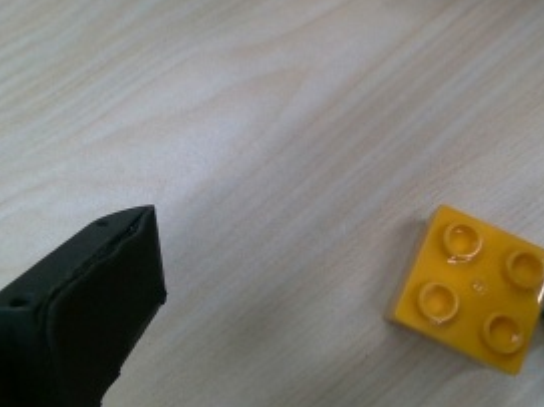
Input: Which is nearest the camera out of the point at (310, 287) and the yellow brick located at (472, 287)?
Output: yellow brick located at (472, 287)
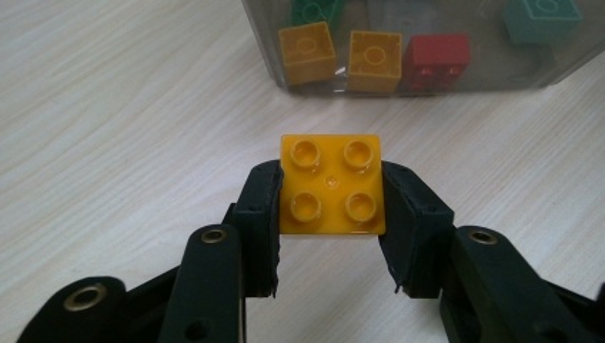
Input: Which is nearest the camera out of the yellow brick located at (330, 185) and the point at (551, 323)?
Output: point at (551, 323)
